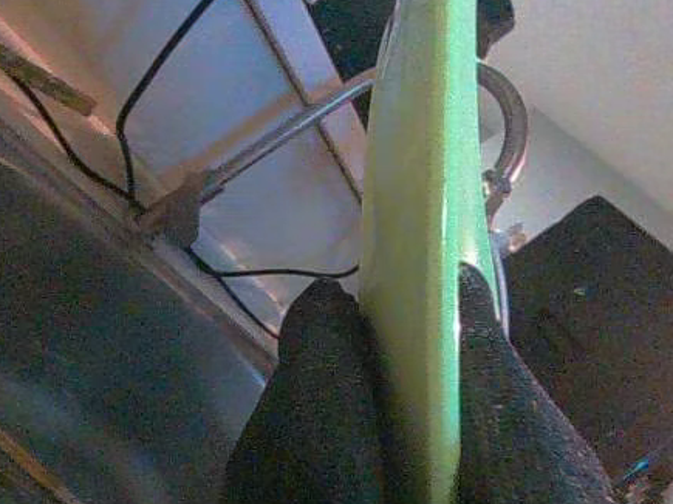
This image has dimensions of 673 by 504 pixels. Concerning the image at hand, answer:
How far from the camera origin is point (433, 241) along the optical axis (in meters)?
0.066

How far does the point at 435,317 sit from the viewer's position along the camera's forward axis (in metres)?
0.065

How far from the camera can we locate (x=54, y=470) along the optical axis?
0.556m

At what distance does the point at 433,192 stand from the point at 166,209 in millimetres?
509

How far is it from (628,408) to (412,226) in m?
0.598

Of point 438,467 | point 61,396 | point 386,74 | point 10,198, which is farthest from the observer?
point 61,396

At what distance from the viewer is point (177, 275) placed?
2.009ft

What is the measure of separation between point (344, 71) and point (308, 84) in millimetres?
82

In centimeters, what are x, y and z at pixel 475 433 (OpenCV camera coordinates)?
(1.4, 1.8, 6.3)

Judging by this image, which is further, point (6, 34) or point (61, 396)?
point (61, 396)

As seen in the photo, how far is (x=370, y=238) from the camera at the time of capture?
0.084 meters

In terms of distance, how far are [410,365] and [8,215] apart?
0.440 m

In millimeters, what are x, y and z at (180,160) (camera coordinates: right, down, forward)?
(-151, -87, 605)

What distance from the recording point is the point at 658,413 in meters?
0.580

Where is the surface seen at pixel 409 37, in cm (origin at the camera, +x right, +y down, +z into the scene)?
(1.0, -2.8, 8.5)

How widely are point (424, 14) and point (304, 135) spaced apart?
1.904ft

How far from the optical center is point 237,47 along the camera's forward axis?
55.0 cm

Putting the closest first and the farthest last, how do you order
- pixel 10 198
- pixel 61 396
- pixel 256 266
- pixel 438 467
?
pixel 438 467, pixel 10 198, pixel 61 396, pixel 256 266

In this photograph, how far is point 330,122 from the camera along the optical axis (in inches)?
24.73

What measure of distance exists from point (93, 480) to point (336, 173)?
40.4cm

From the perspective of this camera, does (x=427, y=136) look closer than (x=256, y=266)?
Yes

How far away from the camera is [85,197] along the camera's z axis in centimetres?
51.1

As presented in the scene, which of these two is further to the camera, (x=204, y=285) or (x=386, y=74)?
(x=204, y=285)
